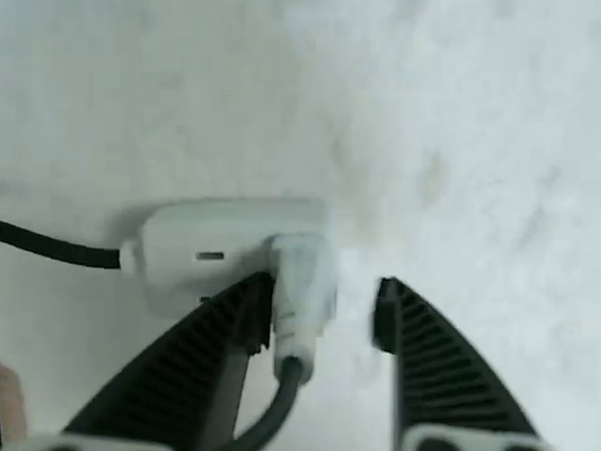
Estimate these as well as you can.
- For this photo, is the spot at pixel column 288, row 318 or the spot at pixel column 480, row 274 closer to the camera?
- the spot at pixel column 288, row 318
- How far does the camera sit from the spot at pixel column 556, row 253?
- 0.140 metres
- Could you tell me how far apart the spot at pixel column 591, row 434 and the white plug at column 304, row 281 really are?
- 0.113 metres
